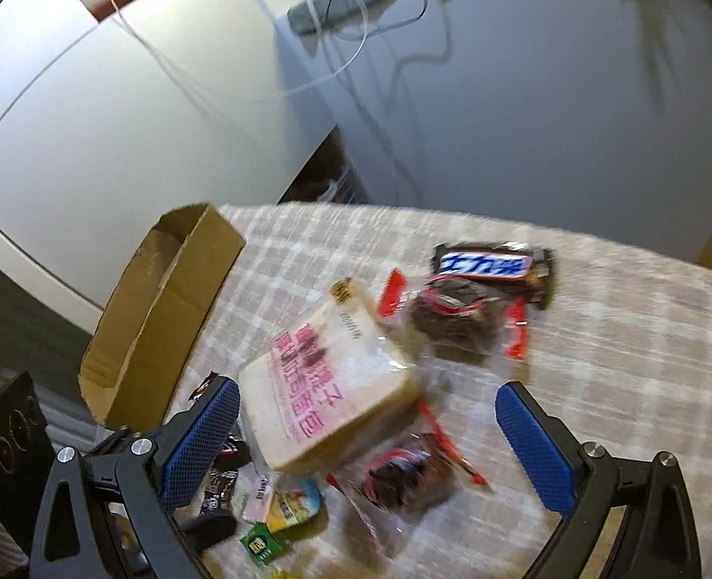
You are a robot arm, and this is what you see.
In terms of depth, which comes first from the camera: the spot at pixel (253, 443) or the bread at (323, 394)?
The bread at (323, 394)
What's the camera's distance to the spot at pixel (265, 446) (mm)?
159 millimetres
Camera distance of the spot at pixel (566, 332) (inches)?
5.8 inches
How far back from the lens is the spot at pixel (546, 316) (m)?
0.158 metres
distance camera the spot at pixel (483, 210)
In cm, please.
73.6 centimetres
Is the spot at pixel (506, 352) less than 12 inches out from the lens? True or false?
True
